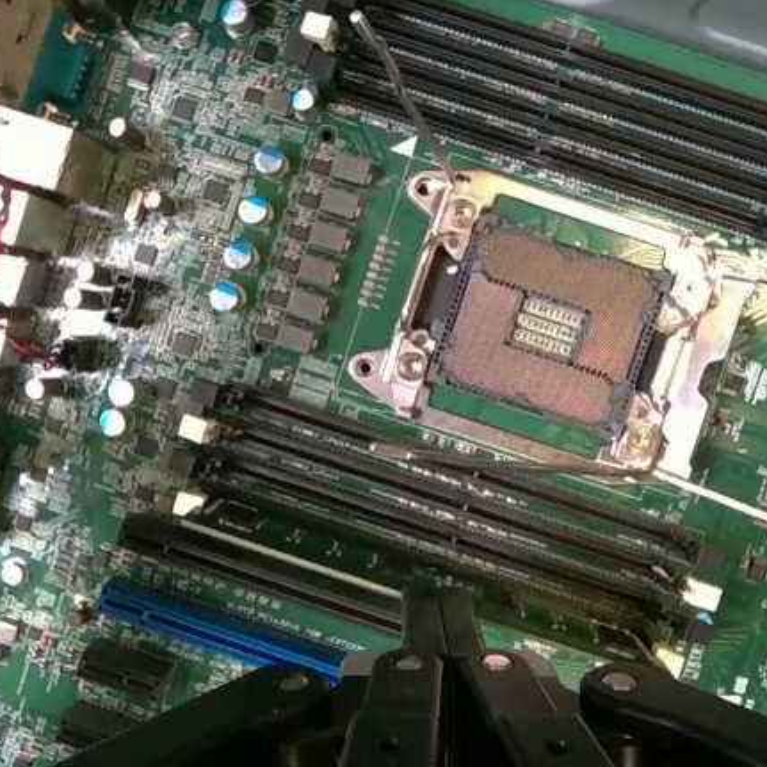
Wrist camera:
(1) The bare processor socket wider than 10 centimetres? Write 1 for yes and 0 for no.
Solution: 0
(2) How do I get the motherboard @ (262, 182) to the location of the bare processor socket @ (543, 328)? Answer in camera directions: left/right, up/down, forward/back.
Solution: right: 8.3 centimetres, down: 4.4 centimetres, back: 0.2 centimetres
